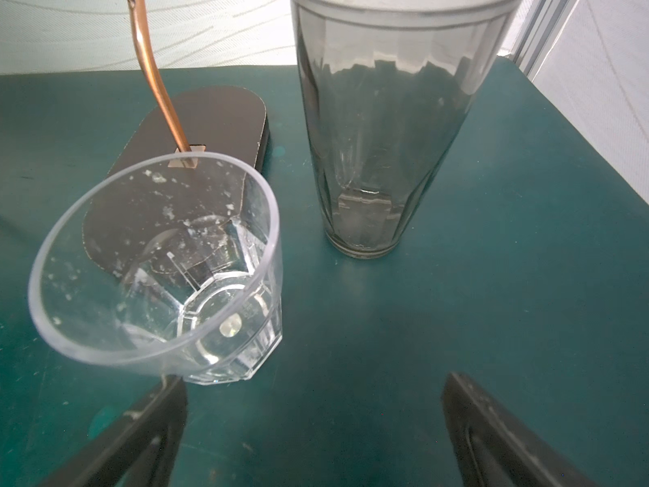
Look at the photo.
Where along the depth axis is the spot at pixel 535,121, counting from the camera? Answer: 0.312 metres
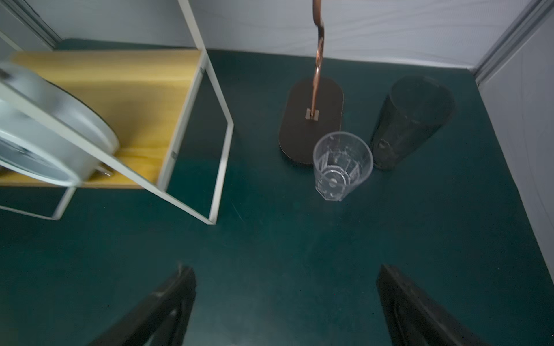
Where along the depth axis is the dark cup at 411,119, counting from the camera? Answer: 0.252 metres
